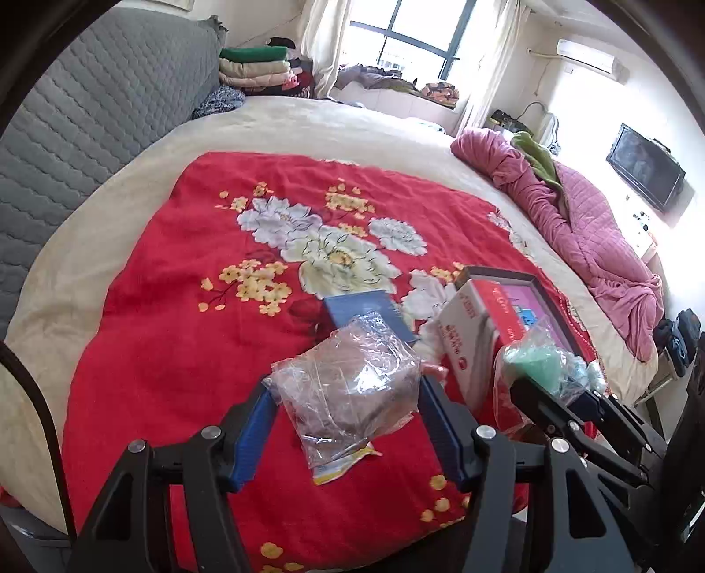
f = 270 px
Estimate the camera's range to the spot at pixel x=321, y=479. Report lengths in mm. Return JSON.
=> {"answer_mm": 204}
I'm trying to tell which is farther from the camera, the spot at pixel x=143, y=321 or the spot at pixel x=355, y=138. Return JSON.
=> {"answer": "spot at pixel x=355, y=138"}
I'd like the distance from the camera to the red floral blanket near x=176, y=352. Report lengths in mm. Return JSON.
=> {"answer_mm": 234}
